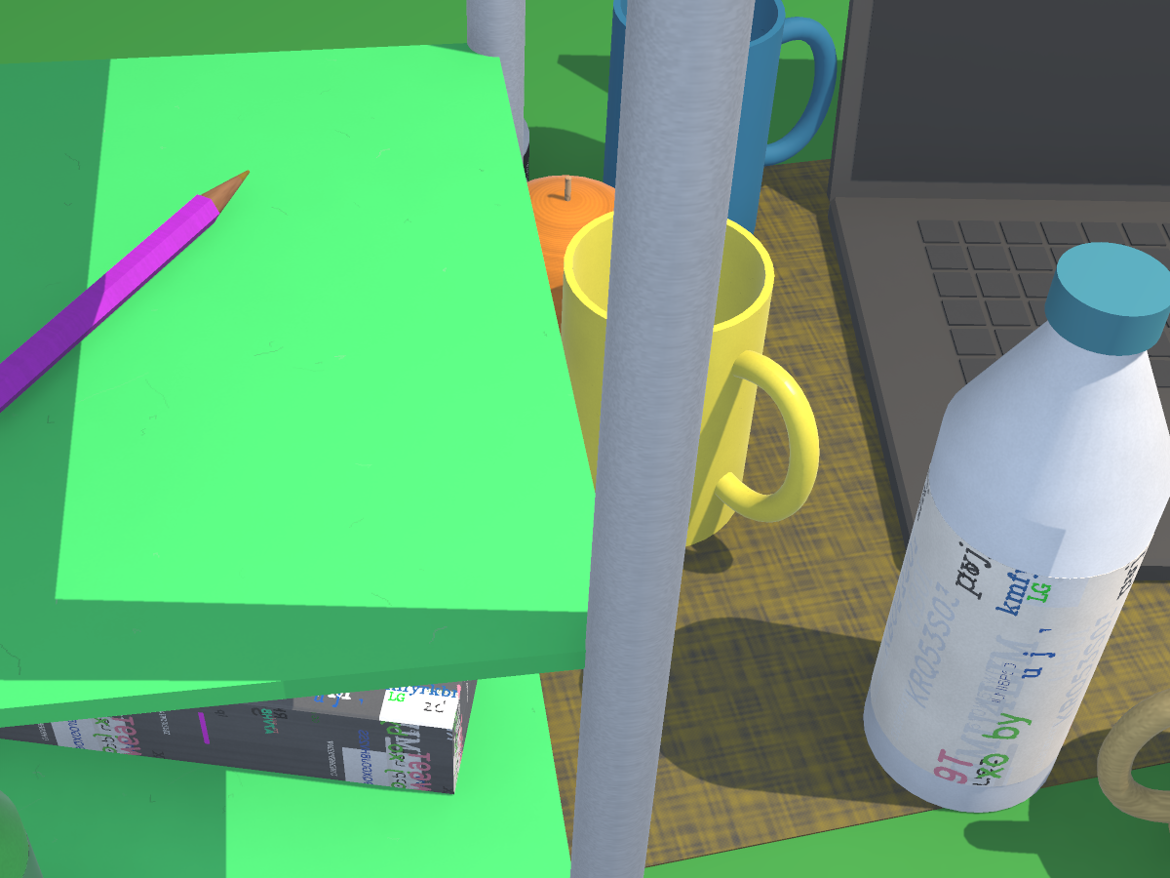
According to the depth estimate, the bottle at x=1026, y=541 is 431 mm from the camera.
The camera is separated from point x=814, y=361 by 674 mm.
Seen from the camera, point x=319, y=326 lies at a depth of 416 mm.
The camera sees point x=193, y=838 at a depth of 494 mm.
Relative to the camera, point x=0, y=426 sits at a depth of 385 mm.
